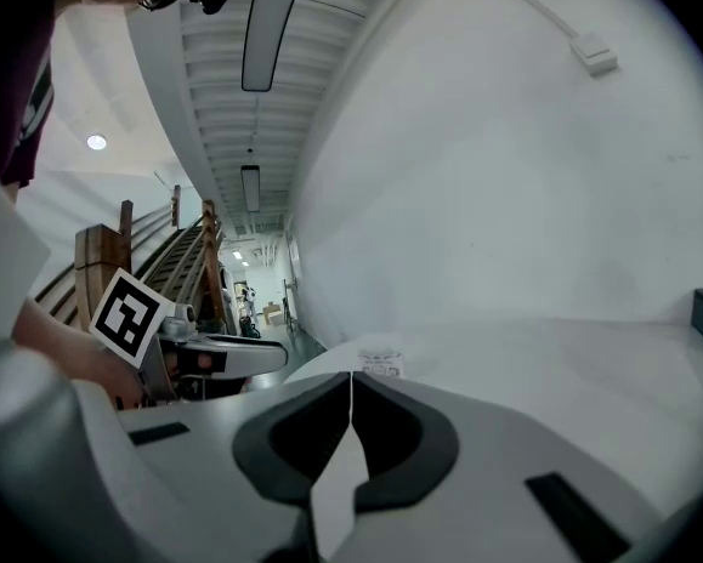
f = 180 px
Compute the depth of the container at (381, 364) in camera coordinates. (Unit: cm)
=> 26.1 cm
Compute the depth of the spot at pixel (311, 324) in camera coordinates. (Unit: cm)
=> 280.3 cm
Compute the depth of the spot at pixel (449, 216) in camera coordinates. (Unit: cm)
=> 54.9 cm
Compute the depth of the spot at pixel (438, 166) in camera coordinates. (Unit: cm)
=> 53.7 cm
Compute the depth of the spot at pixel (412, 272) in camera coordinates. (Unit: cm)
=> 75.8 cm
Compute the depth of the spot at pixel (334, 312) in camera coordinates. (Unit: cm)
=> 173.1 cm
